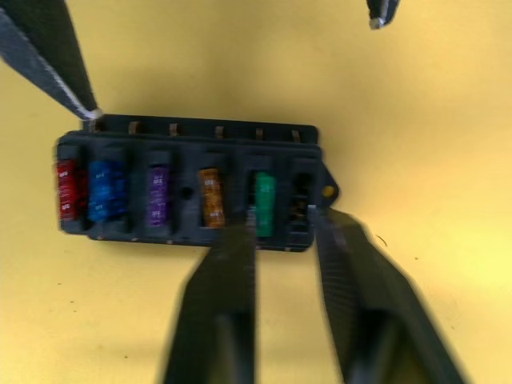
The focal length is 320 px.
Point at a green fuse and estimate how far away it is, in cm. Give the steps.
Location: (266, 183)
Endpoints: (265, 173), (265, 236)
Apparent span = 236 - 173 = 63 px
Physical span ≈ 2.3 cm
Distance = focal length × physical span / apparent span = 320 × 2.3 / 63 = 11.7 cm
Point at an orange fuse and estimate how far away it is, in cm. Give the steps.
Location: (210, 183)
Endpoints: (209, 169), (215, 227)
Apparent span = √((215 - 209)² + (227 - 169)²) = 58 px
Physical span ≈ 2.2 cm
Distance = focal length × physical span / apparent span = 320 × 2.2 / 58 = 12.1 cm
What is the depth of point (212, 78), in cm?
13.0
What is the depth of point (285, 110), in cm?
13.0
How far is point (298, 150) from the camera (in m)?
0.111
